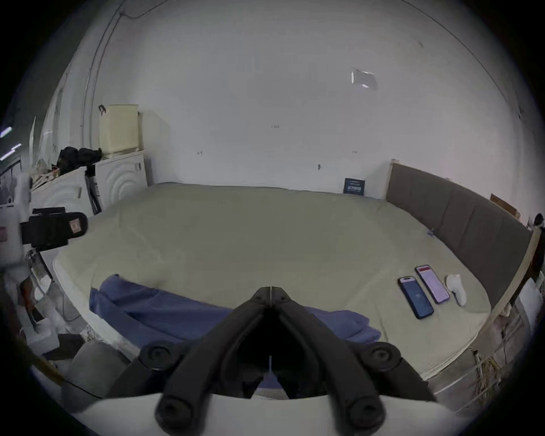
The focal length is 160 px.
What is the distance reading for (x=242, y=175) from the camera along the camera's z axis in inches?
49.03

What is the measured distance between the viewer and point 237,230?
1.940 ft

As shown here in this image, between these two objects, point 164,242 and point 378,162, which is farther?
point 378,162

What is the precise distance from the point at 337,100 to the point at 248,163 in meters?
0.845

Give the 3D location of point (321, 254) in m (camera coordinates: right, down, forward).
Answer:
(0.152, 0.113, 0.479)

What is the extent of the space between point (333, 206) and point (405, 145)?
0.954m

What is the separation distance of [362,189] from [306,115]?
72.8cm

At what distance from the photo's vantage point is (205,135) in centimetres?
113.0

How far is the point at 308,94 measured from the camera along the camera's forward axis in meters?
0.930

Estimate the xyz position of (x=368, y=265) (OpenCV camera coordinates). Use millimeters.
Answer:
(294, 144, 428)

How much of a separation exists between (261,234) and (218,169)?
2.984ft

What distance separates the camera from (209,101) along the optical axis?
100.2 cm

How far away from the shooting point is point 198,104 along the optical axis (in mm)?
1015

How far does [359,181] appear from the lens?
1156mm

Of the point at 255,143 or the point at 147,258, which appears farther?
the point at 255,143

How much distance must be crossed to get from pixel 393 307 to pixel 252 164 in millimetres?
1205

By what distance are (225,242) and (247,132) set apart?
933 mm

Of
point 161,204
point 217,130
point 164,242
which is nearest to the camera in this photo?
point 164,242

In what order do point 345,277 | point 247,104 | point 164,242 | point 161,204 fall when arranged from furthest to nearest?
point 247,104, point 161,204, point 164,242, point 345,277

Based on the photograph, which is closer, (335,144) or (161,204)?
(161,204)

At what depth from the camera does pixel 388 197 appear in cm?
102.0

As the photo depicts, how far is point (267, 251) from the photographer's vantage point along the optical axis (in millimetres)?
485

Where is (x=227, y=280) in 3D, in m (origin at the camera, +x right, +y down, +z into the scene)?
(-0.113, 0.153, 0.373)
